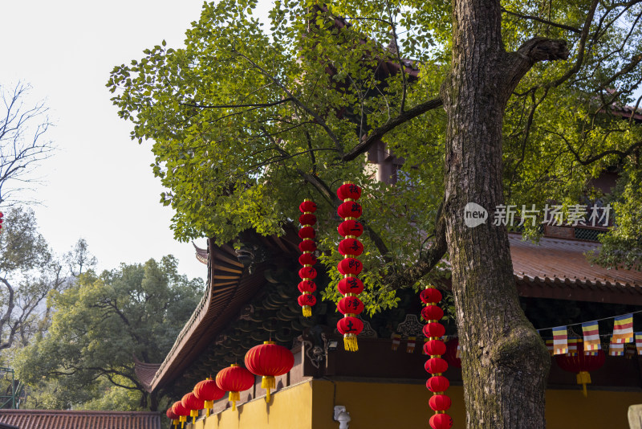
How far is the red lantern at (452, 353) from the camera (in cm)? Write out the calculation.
Edges: (453, 338), (457, 368)
Physical size ≈ 33.0 cm
Apparent size = √((457 - 453)² + (368 - 338)²) = 30 px
Focal length ≈ 560 px
Distance from the camera = focal length · physical size / apparent size = 560 · 33.0 / 30 = 616.0 cm
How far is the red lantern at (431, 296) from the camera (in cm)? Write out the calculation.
Edges: (419, 295), (442, 295)
Physical size ≈ 20.4 cm
Apparent size = 442 - 419 = 23 px
Distance from the camera = focal length · physical size / apparent size = 560 · 20.4 / 23 = 496.7 cm
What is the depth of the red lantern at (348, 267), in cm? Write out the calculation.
Edges: (337, 266), (362, 266)
Physical size ≈ 19.8 cm
Apparent size = 362 - 337 = 25 px
Distance from the camera = focal length · physical size / apparent size = 560 · 19.8 / 25 = 443.5 cm
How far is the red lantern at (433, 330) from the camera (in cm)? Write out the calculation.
Edges: (422, 330), (445, 330)
Physical size ≈ 20.8 cm
Apparent size = 445 - 422 = 23 px
Distance from the camera = focal length · physical size / apparent size = 560 · 20.8 / 23 = 506.4 cm
